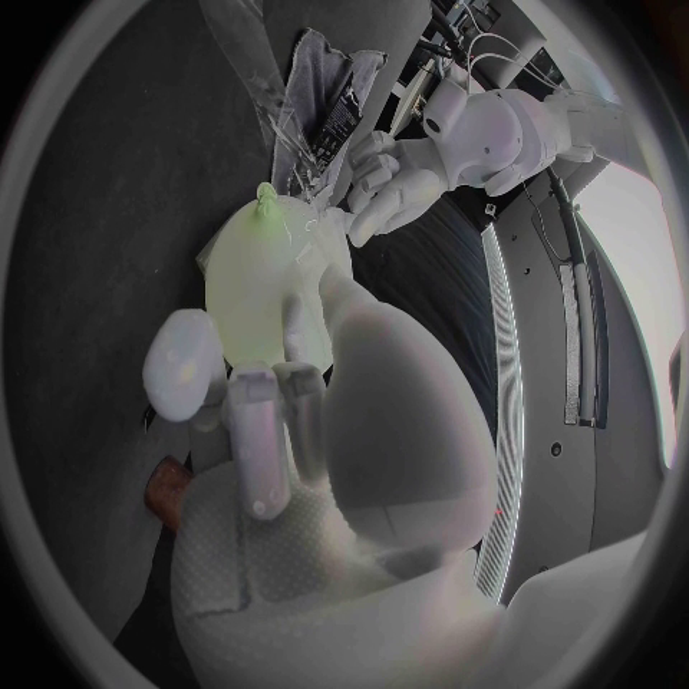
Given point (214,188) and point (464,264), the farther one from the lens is point (464,264).
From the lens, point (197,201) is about 12 cm away.
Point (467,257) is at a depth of 140 cm.
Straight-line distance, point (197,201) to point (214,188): 2 cm.
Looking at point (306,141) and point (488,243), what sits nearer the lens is point (306,141).
